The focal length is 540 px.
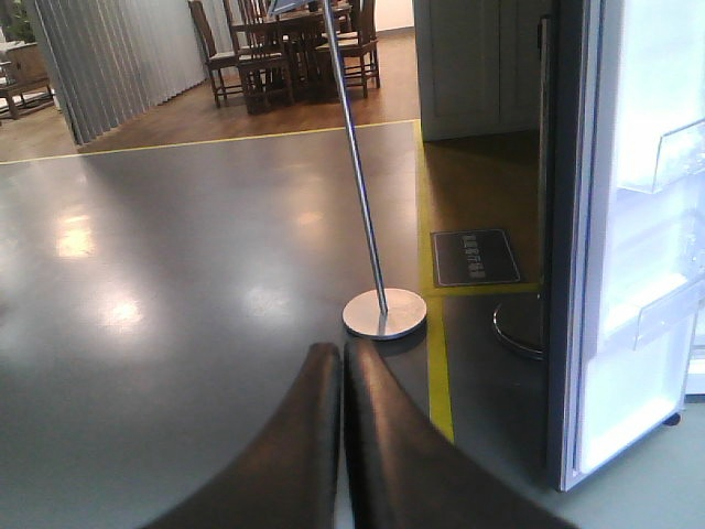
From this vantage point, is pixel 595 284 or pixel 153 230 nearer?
pixel 595 284

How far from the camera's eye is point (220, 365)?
168.7 cm

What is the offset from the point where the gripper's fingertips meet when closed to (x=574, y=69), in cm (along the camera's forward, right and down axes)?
(61.8, 31.7, -26.1)

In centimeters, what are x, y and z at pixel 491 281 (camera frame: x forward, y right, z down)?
(186.9, 52.2, 14.3)

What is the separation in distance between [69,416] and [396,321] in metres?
0.998

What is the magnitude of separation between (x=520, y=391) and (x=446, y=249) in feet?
2.704

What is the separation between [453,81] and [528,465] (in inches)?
100.69

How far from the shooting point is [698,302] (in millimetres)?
1010

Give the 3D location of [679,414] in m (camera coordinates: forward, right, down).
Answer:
(1.227, 0.762, 0.394)

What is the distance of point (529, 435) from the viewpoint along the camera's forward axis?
1.252m

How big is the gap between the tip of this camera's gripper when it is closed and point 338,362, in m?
0.019

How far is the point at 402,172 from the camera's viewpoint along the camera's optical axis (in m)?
2.993

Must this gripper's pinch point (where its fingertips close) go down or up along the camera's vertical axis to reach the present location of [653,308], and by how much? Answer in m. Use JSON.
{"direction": "down", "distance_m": 0.086}

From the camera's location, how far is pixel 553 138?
31.70 inches

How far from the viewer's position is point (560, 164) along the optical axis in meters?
0.808

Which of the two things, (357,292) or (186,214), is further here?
(186,214)

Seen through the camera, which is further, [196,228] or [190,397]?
[196,228]

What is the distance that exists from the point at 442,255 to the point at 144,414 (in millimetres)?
1184

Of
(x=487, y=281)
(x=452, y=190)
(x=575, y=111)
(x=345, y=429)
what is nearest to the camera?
(x=345, y=429)

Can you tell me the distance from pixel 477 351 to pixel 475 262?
1.717 feet

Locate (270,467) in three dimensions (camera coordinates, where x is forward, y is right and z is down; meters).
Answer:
(0.070, -0.009, 0.029)

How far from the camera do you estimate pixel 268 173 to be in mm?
3322

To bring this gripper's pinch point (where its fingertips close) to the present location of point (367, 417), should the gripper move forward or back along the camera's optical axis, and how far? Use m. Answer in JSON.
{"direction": "back", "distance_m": 0.037}

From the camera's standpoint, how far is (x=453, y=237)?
220.8 centimetres

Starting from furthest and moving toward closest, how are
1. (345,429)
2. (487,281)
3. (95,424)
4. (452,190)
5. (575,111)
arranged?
1. (452,190)
2. (487,281)
3. (95,424)
4. (575,111)
5. (345,429)

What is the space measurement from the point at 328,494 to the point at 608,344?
37.60 inches

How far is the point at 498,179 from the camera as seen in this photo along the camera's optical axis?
2696 mm
